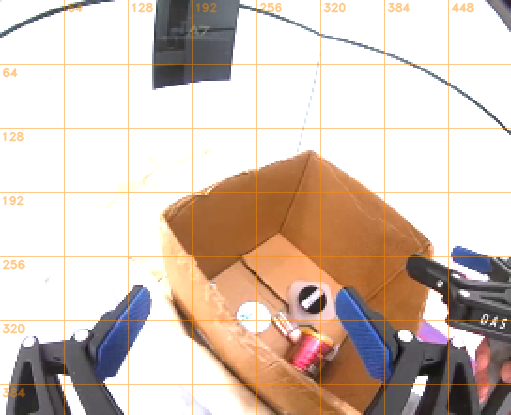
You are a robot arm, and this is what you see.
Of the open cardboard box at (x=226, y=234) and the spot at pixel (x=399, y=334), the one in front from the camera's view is the spot at pixel (x=399, y=334).
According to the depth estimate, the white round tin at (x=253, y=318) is 12.9 inches from the camera.
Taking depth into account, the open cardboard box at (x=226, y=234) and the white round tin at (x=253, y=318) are 5.8 inches apart.
